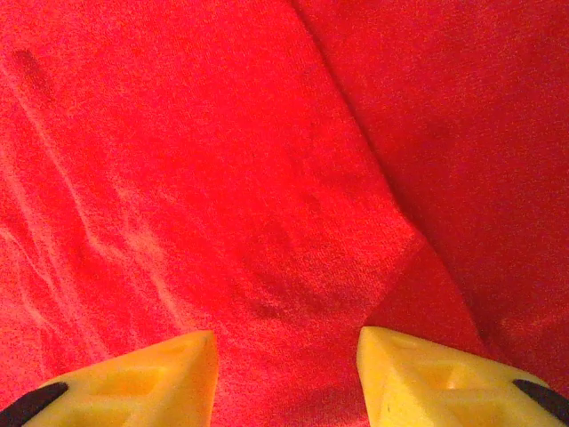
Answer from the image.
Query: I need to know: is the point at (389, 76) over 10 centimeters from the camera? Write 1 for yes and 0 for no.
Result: 0
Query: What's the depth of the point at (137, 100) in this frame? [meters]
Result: Roughly 0.115 meters from the viewpoint.
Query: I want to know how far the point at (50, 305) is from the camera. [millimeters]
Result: About 152 millimeters.
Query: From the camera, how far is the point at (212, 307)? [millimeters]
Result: Maybe 109 millimeters.
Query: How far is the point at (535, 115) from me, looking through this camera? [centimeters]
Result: It's roughly 7.0 centimeters from the lens.
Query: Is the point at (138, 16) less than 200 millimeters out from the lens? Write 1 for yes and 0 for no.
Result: 1
